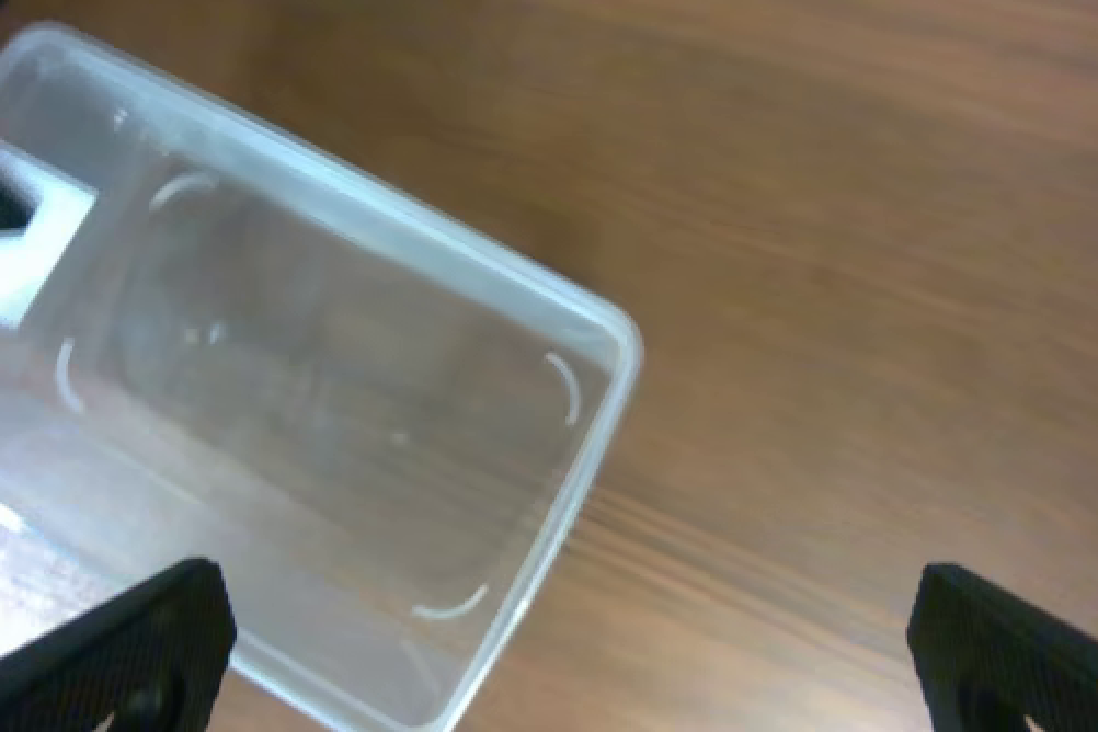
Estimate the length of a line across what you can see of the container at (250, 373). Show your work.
Real size ~ 26.8 cm
Edge pixels: (118, 581), (343, 165)
Size in the image = sqrt((343 - 118)**2 + (581 - 165)**2) = 473 px
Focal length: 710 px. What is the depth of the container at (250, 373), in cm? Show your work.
Distance = focal length * real size / size in the image = 710 * 26.8 / 473 = 40.2 cm
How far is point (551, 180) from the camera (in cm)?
38.2
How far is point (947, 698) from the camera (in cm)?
8.6
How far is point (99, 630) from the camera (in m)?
0.071
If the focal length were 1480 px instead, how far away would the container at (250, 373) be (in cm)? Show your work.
Distance = focal length * real size / size in the image = 1480 * 26.8 / 473 = 83.9 cm
